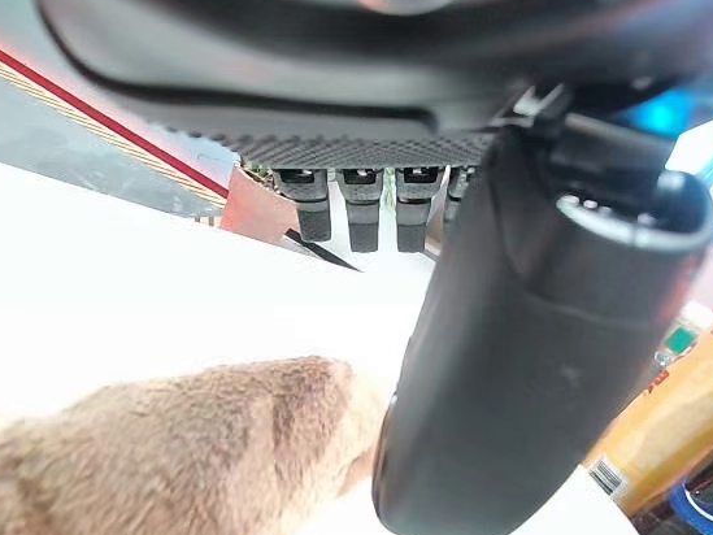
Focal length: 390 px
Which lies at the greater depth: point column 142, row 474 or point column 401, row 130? Probably point column 142, row 474.
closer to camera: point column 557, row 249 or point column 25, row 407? Point column 557, row 249 is in front.
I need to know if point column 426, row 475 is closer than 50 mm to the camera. No
